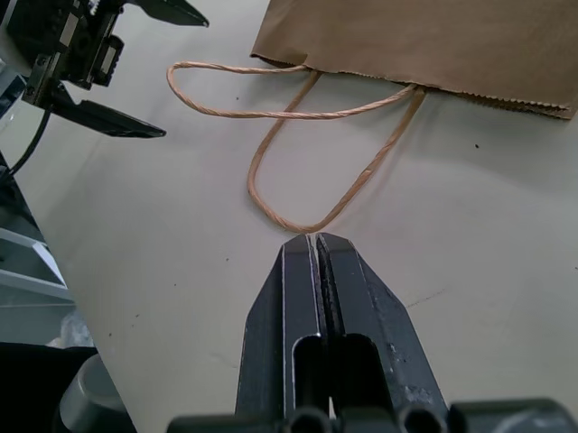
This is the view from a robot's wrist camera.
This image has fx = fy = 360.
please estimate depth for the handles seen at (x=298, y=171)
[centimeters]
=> 19.0cm.
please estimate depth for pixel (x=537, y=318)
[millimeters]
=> 112mm.
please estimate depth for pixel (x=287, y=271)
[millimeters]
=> 75mm.
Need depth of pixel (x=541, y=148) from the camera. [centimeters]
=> 13.3cm.
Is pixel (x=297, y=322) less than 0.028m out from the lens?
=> No.
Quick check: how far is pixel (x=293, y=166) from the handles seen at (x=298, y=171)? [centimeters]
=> 0.5cm.
